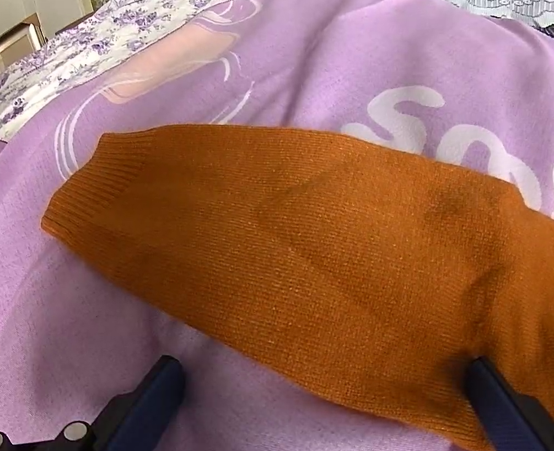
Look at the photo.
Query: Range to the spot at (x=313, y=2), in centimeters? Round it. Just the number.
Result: 34
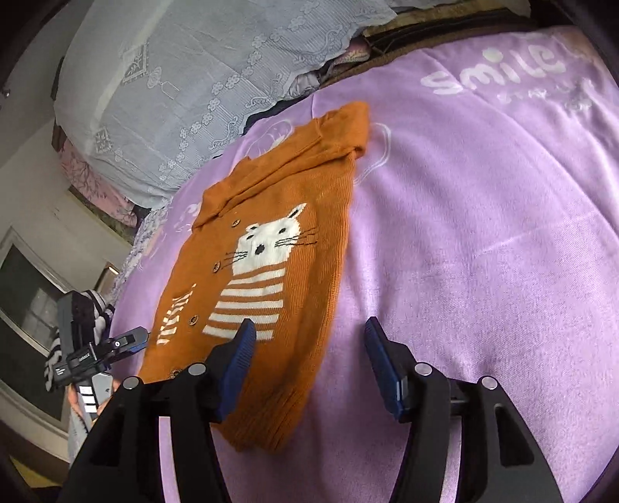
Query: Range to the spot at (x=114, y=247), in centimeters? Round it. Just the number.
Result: 142
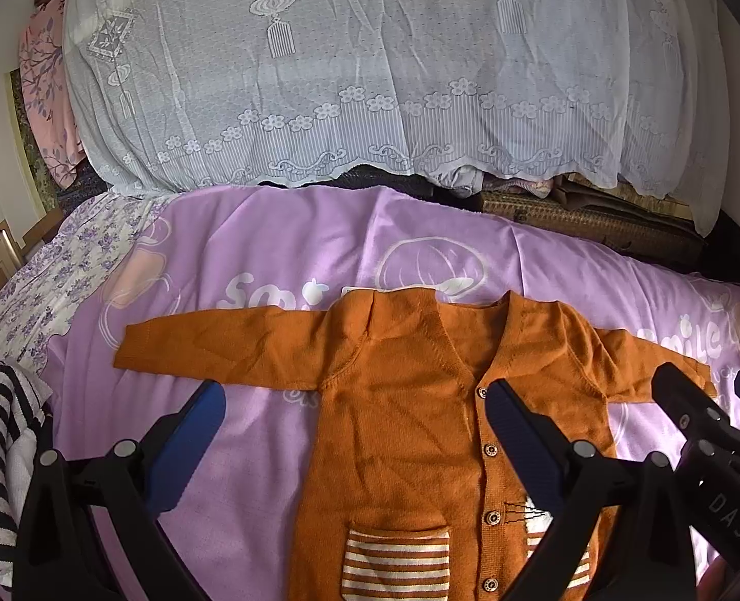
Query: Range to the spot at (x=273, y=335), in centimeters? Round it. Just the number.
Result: 37
